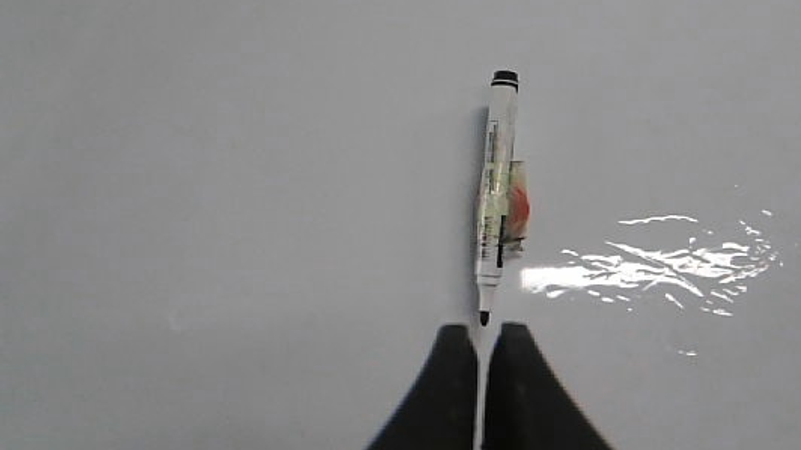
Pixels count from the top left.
Distance from the claw tips to the marker at (500, 128) is estimated at 12 inches.
